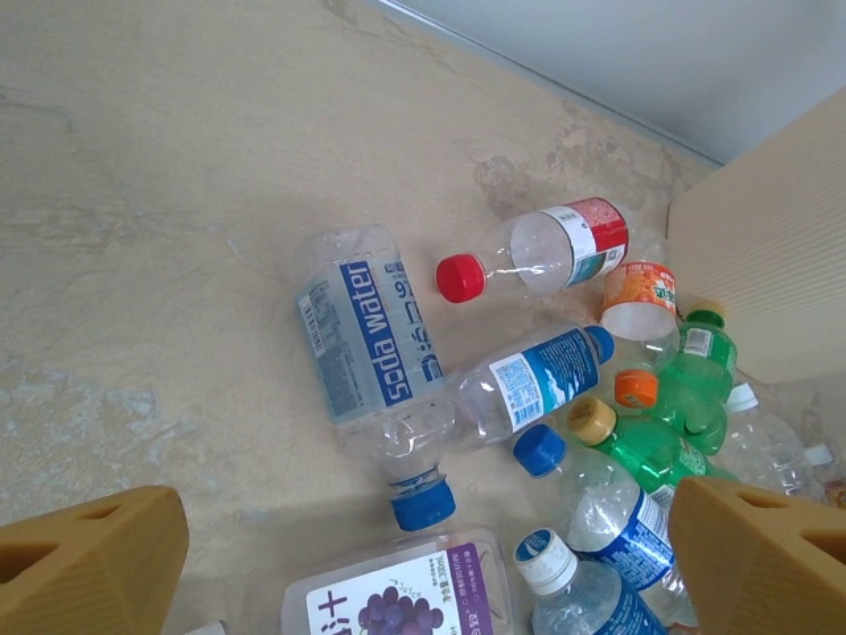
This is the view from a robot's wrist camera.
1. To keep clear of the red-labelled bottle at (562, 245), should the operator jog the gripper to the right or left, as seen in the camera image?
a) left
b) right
a
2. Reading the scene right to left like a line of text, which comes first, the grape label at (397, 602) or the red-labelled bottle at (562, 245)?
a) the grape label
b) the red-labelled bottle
b
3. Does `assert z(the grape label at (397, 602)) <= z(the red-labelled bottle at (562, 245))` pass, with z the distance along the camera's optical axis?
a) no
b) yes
b
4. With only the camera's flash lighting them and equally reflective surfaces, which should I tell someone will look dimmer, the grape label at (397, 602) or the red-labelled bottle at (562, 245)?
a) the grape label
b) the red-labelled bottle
b
